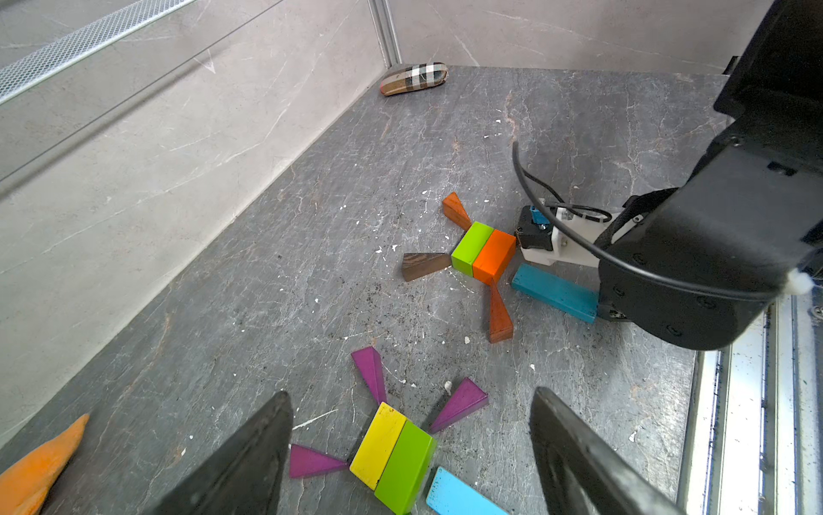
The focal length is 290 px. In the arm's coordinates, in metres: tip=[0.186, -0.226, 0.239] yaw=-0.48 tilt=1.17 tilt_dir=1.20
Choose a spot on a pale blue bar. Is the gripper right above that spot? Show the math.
Pale blue bar: at (459, 497)
Spot straight below the gripper: (473, 466)
Error right in the image ≈ -0.014 m
Error up in the image ≈ -0.021 m
Image right, in the arm's axes = (cos(yaw), sin(yaw)) = (cos(-0.48), sin(-0.48)) = (0.887, -0.462)
Image up, in the arm's axes = (-sin(yaw), cos(yaw)) = (0.462, 0.887)
Move = error right × image right + error up × image up = -0.014 × (0.887, -0.462) + (-0.021) × (0.462, 0.887) = (-0.022, -0.012) m
New position = tip + move = (0.186, -0.226) + (-0.022, -0.012) = (0.164, -0.238) m
Distance to move = √((-0.022)² + (-0.012)²) = 0.025 m
Lined up (within 0.02 m)? 0.025 ≥ 0.02, so no
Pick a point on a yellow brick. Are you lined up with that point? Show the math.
Yellow brick: at (378, 446)
Spot straight below the gripper: (473, 466)
Error right in the image ≈ -0.083 m
Error up in the image ≈ 0.013 m
Image right, in the arm's axes = (cos(yaw), sin(yaw)) = (cos(-0.48), sin(-0.48)) = (0.887, -0.462)
Image up, in the arm's axes = (-sin(yaw), cos(yaw)) = (0.462, 0.887)
Move = error right × image right + error up × image up = -0.083 × (0.887, -0.462) + 0.013 × (0.462, 0.887) = (-0.068, 0.050) m
New position = tip + move = (0.186, -0.226) + (-0.068, 0.050) = (0.118, -0.176) m
Distance to move = √((-0.068)² + 0.050²) = 0.084 m
Lined up (within 0.02 m)? 0.084 ≥ 0.02, so no
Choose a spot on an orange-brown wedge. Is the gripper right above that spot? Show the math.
Orange-brown wedge: at (498, 316)
Spot straight below the gripper: (473, 466)
Error right in the image ≈ 0.045 m
Error up in the image ≈ 0.118 m
Image right, in the arm's axes = (cos(yaw), sin(yaw)) = (cos(-0.48), sin(-0.48)) = (0.887, -0.462)
Image up, in the arm's axes = (-sin(yaw), cos(yaw)) = (0.462, 0.887)
Move = error right × image right + error up × image up = 0.045 × (0.887, -0.462) + 0.118 × (0.462, 0.887) = (0.094, 0.084) m
New position = tip + move = (0.186, -0.226) + (0.094, 0.084) = (0.280, -0.142) m
Distance to move = √(0.094² + 0.084²) = 0.126 m
Lined up (within 0.02 m)? 0.126 ≥ 0.02, so no
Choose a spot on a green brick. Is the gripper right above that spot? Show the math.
Green brick: at (404, 468)
Spot straight below the gripper: (473, 466)
Error right in the image ≈ -0.057 m
Error up in the image ≈ -0.003 m
Image right, in the arm's axes = (cos(yaw), sin(yaw)) = (cos(-0.48), sin(-0.48)) = (0.887, -0.462)
Image up, in the arm's axes = (-sin(yaw), cos(yaw)) = (0.462, 0.887)
Move = error right × image right + error up × image up = -0.057 × (0.887, -0.462) + (-0.003) × (0.462, 0.887) = (-0.052, 0.024) m
New position = tip + move = (0.186, -0.226) + (-0.052, 0.024) = (0.134, -0.202) m
Distance to move = √((-0.052)² + 0.024²) = 0.057 m
Lined up (within 0.02 m)? 0.057 ≥ 0.02, so no
